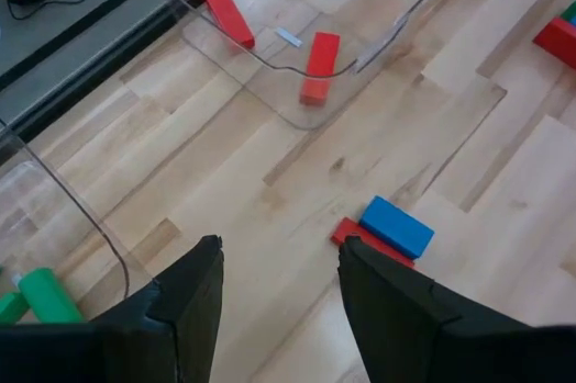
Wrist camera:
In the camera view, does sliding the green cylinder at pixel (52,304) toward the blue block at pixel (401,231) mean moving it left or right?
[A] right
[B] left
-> [A] right
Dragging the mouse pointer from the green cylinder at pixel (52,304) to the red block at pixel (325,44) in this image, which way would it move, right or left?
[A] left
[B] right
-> [B] right
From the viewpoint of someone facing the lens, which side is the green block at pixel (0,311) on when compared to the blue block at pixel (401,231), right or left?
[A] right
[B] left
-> [A] right
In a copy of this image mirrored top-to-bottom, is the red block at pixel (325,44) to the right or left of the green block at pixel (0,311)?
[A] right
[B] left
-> [A] right
